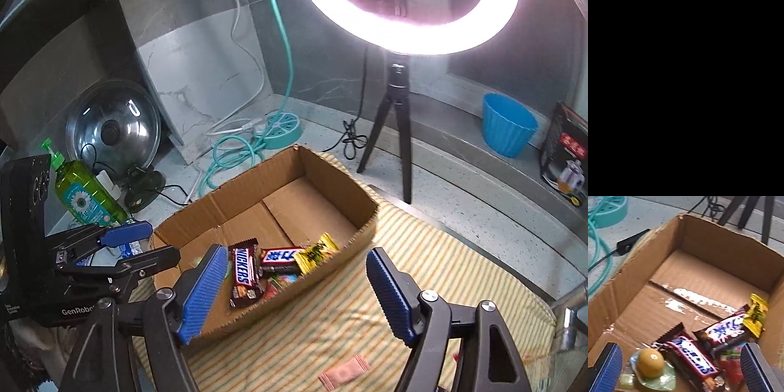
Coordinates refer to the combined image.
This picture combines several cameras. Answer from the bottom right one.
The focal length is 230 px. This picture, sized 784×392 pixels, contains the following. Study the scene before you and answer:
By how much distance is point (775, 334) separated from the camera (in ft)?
0.738

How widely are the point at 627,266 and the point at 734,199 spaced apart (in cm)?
23.1

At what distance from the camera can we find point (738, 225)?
46.3cm

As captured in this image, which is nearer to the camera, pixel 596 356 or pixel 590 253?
pixel 596 356

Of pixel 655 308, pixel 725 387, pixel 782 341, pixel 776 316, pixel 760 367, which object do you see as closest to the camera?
pixel 760 367

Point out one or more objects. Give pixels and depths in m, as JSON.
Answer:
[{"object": "open cardboard box", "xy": [776, 262], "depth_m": 0.284}, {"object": "yellow packet", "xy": [755, 314], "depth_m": 0.256}, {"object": "round yellow jelly cup", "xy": [652, 367], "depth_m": 0.206}]

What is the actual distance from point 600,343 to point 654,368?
0.213 ft

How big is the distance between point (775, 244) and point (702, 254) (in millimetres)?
225

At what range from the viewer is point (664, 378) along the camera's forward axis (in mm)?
212

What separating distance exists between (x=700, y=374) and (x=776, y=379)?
0.136m

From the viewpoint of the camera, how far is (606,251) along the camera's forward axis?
0.361 metres

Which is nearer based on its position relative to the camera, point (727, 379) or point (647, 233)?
point (727, 379)

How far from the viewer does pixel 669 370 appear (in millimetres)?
219

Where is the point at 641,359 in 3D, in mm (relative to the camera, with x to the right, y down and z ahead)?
(-41, 61, 208)

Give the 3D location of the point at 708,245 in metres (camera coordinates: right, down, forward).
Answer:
(0.031, -0.067, 0.313)

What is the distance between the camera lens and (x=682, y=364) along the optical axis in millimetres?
219

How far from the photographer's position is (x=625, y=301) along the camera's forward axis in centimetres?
25.8

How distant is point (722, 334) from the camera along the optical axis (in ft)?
0.788
